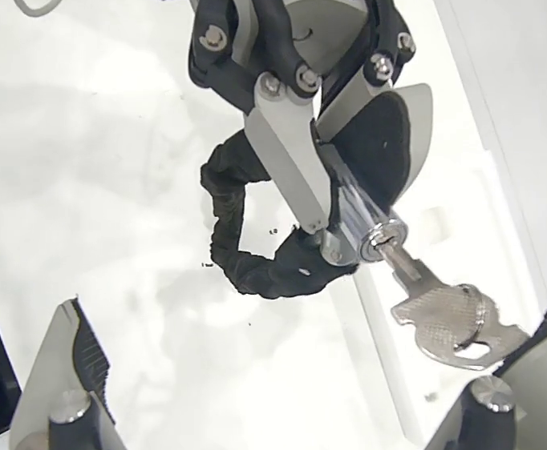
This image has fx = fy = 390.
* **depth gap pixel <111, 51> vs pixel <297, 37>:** 10.7 inches.
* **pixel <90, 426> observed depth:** 2.9 inches.
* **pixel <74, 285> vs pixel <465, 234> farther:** Pixel <465, 234>.
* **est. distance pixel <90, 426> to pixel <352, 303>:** 15.5 inches.
